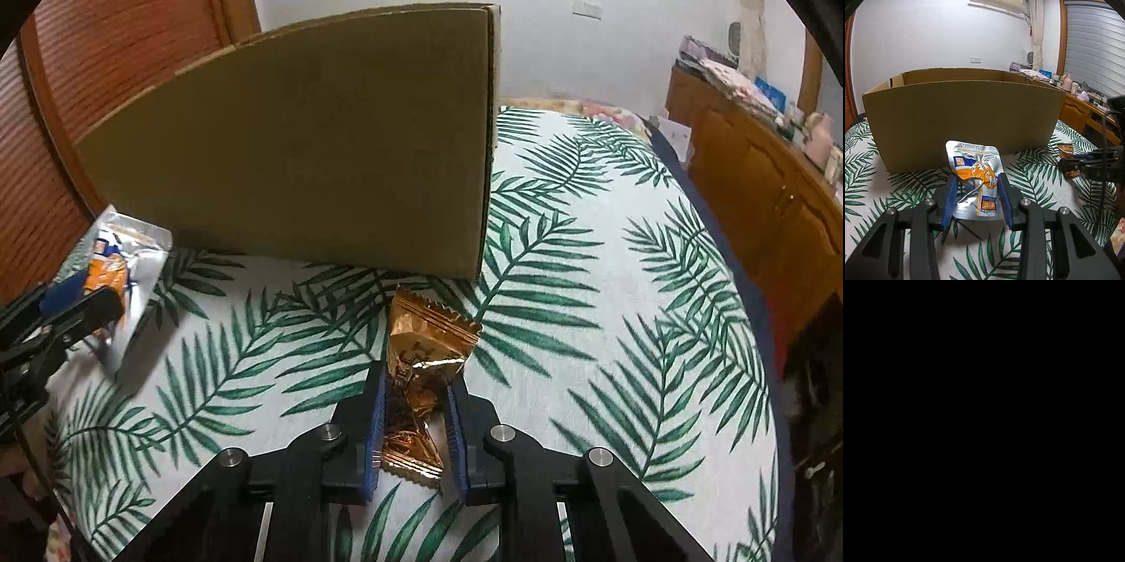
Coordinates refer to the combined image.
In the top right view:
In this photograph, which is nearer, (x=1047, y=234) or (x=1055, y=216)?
(x=1055, y=216)

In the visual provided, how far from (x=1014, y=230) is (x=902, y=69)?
2046 millimetres

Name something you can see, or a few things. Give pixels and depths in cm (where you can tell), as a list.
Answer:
- silver foil pouch (976, 181): 11.2 cm
- leaf-print cloth (861, 183)
- open cardboard box (963, 120): 15.6 cm
- gold wrapper (1067, 153): 20.8 cm

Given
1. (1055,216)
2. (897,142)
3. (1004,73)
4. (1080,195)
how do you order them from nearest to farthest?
(1055,216) < (897,142) < (1080,195) < (1004,73)

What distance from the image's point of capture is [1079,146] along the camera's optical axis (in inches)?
11.26

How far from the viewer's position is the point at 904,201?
12.9 cm

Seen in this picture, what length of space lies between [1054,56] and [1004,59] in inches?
33.54

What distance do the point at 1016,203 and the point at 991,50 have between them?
2253mm

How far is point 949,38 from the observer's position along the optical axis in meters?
1.43

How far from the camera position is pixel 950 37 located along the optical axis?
1423 mm

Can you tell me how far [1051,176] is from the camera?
19.4cm

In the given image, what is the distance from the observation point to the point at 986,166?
0.13 meters

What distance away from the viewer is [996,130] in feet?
0.61

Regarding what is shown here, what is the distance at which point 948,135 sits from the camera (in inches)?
6.27

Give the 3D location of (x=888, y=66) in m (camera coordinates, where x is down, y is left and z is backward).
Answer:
(-1.038, 1.315, -1.254)

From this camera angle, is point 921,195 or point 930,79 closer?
point 921,195

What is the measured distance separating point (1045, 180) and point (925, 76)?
14.12 inches

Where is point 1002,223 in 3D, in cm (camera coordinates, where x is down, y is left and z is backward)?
(9.3, -2.0, -12.6)
